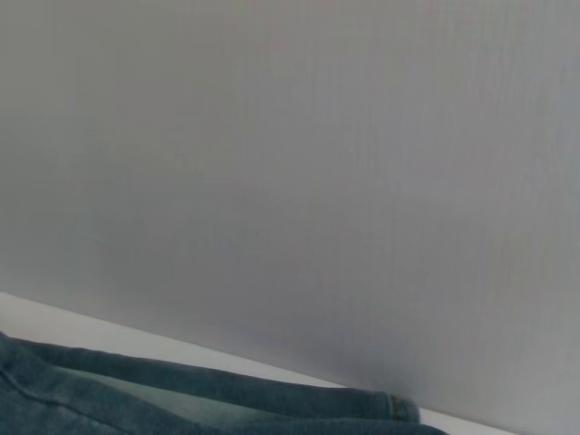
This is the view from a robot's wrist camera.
Prompt: Estimate the depth separation of the leg hem at <400, 405> relative to pixel <386, 82>. A rough figure will do.
Response: That's about 6 cm.

Prompt: Estimate the depth separation of pixel <80, 67> relative to pixel <566, 15>. A rough figure will do.
Response: That's about 11 cm.

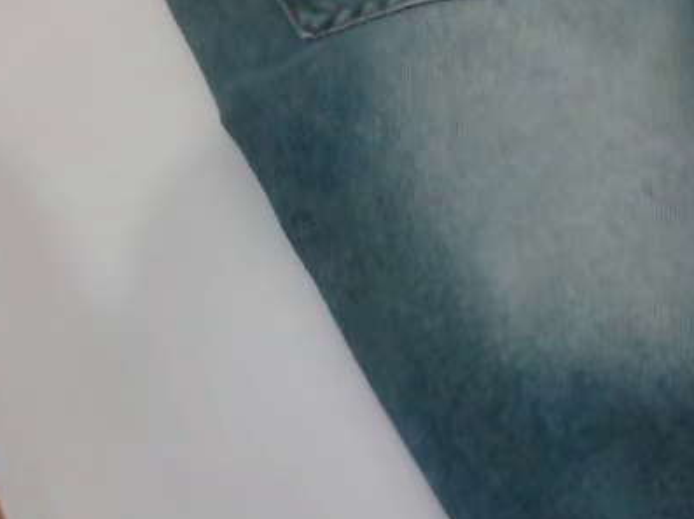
Prompt: Estimate the depth separation of pixel <35, 304> relative to pixel <581, 448>. A rough figure will do.
Response: That's about 10 cm.

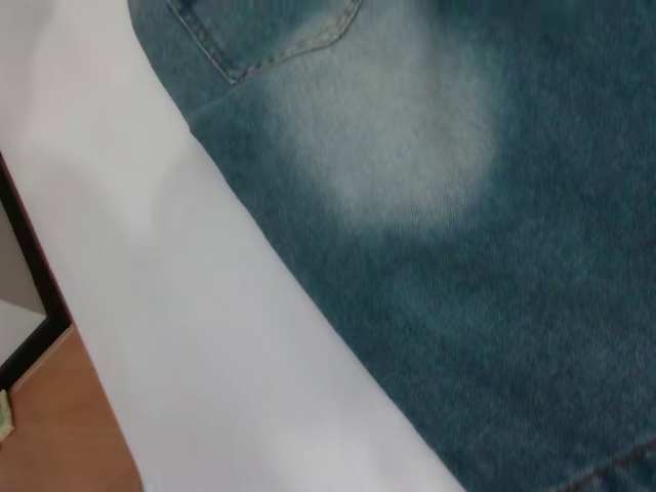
Prompt: Estimate the depth separation of pixel <31, 361> relative to pixel <514, 160>. A rough figure will do.
Response: That's about 109 cm.

